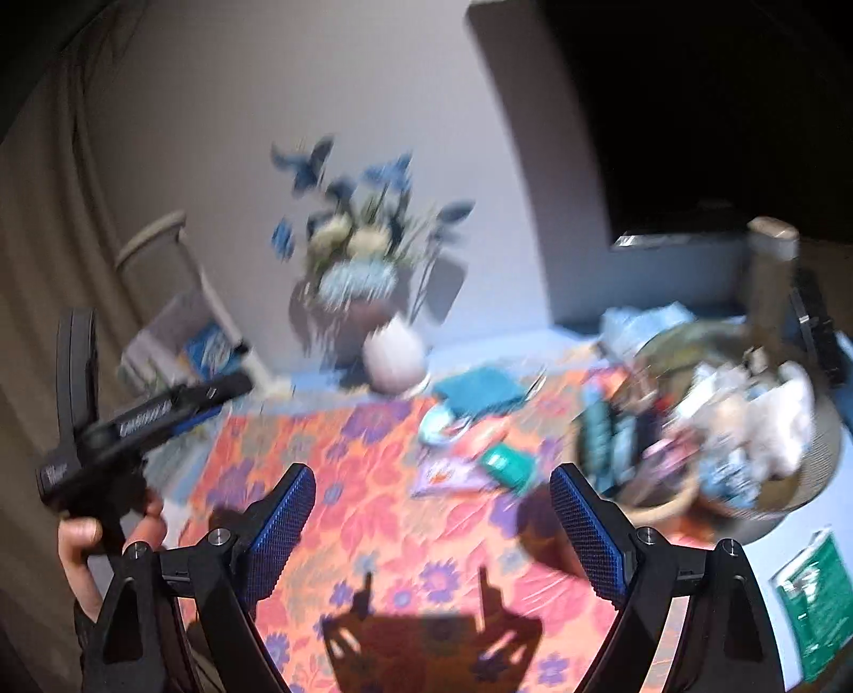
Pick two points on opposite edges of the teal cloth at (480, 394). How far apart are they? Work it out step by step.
Physical size ≈ 9.3 cm
Edges: (447, 406), (517, 382)
Size in pixels = √((517 - 447)² + (406 - 382)²) = 74 px
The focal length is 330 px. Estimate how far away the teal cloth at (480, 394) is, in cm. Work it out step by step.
Distance from the camera = focal length · physical size / size in pixels = 330 · 9.3 / 74 = 41.5 cm
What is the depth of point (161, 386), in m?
0.52
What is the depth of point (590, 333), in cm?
48.1
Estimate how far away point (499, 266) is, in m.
0.49
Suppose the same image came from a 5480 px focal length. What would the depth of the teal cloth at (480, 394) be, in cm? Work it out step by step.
Distance from the camera = focal length · physical size / size in pixels = 5480 · 9.3 / 74 = 688.7 cm
